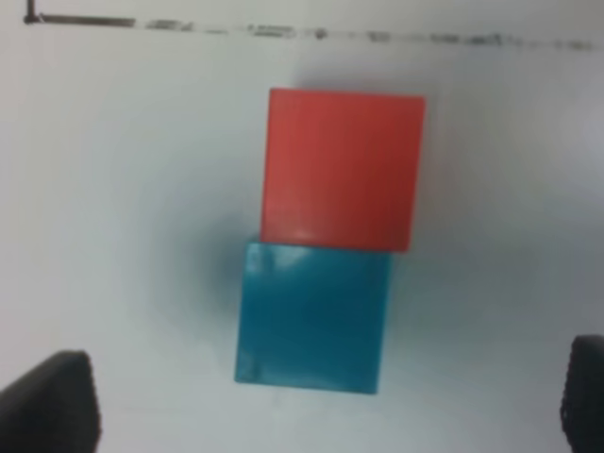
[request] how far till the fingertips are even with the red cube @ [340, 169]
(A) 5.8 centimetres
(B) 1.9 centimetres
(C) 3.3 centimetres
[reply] A
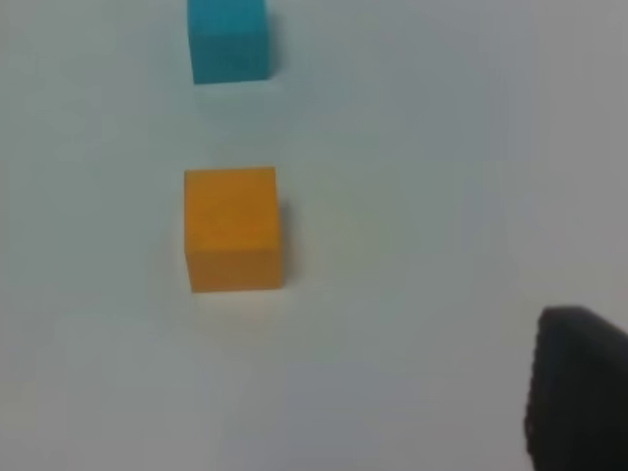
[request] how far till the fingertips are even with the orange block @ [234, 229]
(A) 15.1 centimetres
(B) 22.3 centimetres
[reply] B
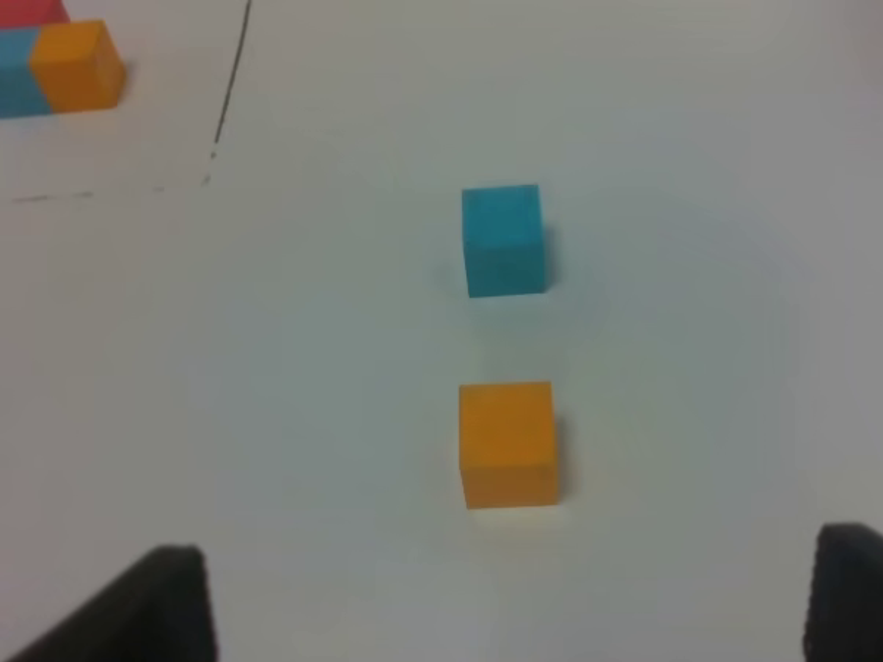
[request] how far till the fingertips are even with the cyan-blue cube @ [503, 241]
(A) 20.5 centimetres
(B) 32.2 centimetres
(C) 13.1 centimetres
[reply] B
